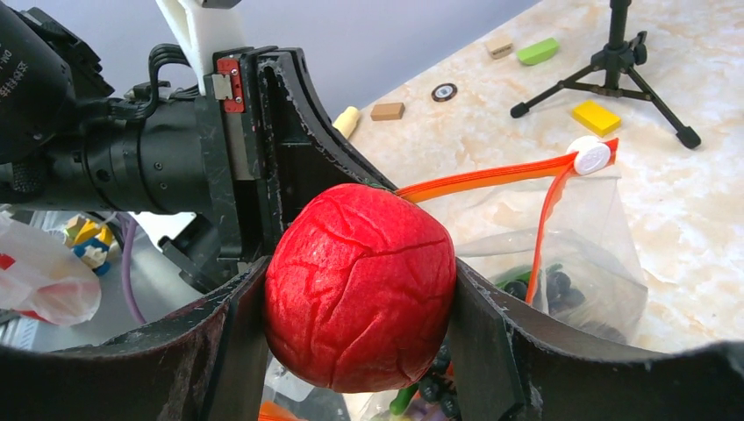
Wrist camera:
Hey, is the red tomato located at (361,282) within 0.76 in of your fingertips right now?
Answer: no
